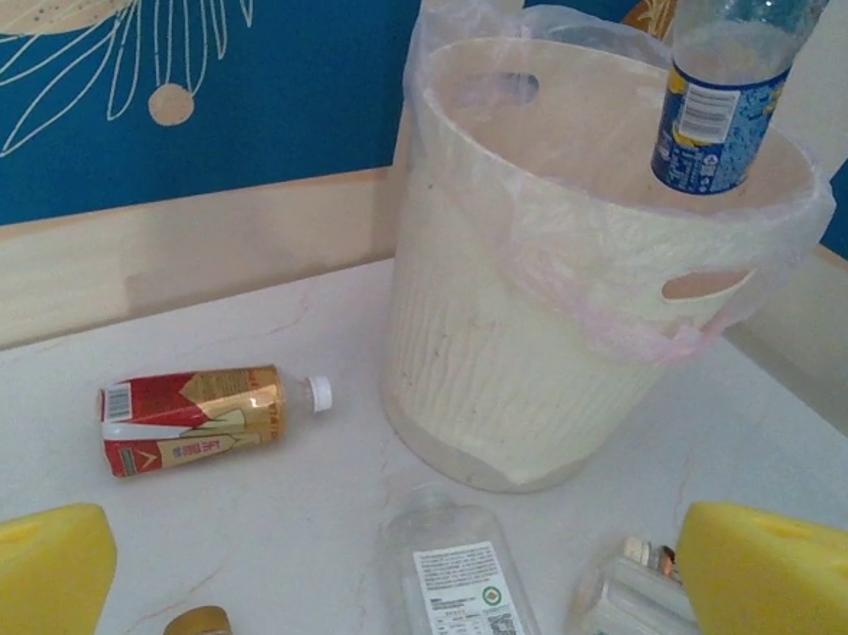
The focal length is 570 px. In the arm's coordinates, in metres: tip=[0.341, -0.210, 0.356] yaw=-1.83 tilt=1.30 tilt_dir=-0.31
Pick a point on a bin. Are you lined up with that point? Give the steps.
Bin: pixel (502, 367)
Going straight down, the gripper lands: below the image
Offset right in the image ≈ 0.102 m
Offset up in the image ≈ 0.219 m
Image right, in the arm's axes = (cos(yaw), sin(yaw)) = (cos(-1.83), sin(-1.83)) = (-0.256, -0.967)
Image up, in the arm's axes = (-sin(yaw), cos(yaw)) = (0.967, -0.256)
Move = offset right · image right + offset up · image up = 0.102 · (-0.256, -0.967) + 0.219 · (0.967, -0.256) = (0.186, -0.155) m
Target = tip + move = (0.341, -0.210) + (0.186, -0.155) = (0.527, -0.365) m
Distance to move = √(0.186² + (-0.155)²) = 0.242 m
Lined up (within 0.02 m)? 0.242 ≥ 0.02, so no
